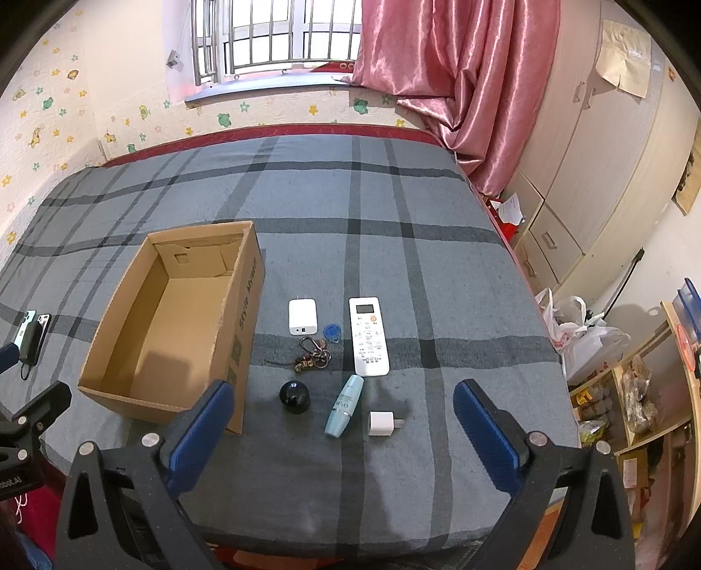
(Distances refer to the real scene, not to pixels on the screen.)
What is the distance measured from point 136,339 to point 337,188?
0.579 m

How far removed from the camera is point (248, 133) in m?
1.063

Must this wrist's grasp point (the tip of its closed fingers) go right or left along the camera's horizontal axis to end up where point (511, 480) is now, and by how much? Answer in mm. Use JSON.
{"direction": "right", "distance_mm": 51}

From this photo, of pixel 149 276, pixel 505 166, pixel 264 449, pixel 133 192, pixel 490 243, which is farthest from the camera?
pixel 505 166

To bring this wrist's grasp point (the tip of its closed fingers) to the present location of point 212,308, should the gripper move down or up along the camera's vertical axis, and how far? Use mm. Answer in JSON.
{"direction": "up", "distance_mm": 30}

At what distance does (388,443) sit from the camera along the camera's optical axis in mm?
308

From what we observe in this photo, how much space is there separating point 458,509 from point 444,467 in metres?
0.066

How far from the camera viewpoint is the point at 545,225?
3.188 feet

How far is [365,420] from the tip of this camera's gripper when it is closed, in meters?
0.229

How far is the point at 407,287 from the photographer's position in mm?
468

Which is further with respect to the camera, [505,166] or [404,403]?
[505,166]

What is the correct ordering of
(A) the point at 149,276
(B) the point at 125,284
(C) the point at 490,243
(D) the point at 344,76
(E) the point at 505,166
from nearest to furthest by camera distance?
(B) the point at 125,284, (A) the point at 149,276, (C) the point at 490,243, (D) the point at 344,76, (E) the point at 505,166

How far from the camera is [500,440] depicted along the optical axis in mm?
70

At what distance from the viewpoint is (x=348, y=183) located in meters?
0.675

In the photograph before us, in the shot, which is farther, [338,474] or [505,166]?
[505,166]

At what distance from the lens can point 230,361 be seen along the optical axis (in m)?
0.291

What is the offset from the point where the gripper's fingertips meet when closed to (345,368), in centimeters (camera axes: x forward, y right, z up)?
(24.6, -0.2, -5.3)

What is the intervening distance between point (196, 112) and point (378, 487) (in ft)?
5.424

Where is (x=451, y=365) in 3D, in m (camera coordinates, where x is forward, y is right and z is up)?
(0.376, 0.159, -0.090)

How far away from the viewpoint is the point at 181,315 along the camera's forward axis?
0.414 meters

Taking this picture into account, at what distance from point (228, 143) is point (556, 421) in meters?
1.250

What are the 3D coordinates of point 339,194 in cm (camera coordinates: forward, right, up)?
(64.3, -1.5, 27.8)

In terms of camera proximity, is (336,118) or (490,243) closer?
(490,243)

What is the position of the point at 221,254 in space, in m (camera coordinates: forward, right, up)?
(0.432, -0.218, 0.087)

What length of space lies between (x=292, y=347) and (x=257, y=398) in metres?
0.093

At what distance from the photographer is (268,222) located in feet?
1.869

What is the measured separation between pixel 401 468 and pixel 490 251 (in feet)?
1.564
